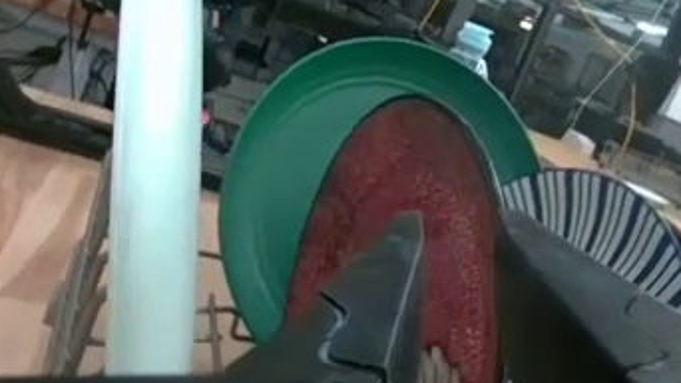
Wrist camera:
If you stretched a string from pixel (486,358) straight to pixel (594,42), how long would it be? Reply in plain English. 4798 mm or so.
Calculate the distance from pixel (524,372) to pixel (218,154). Reply in plain English. I'd say 692 mm.
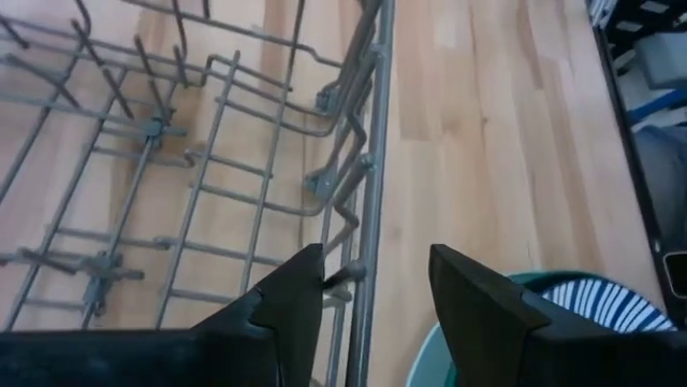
If you stretched a string from pixel (586,40) straight to pixel (388,349), how long would it be? Reply in plain English. 445 mm or so.
Calculate the distance from pixel (289,130) to pixel (170,135). Reply in plain English. I'd say 92 mm.
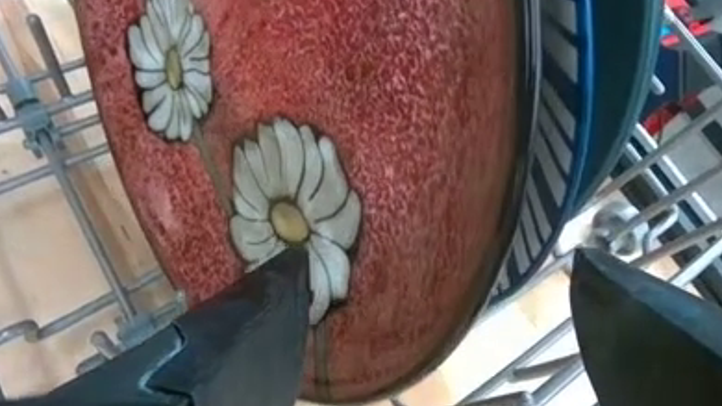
If you stretched a string from pixel (112,136) straight to the teal plate at (621,28), how long would it be? Reply in plain English. 204 mm or so.
Calculate the distance from pixel (587,332) to pixel (423,62). Reply in plain English. I'd say 64 mm.
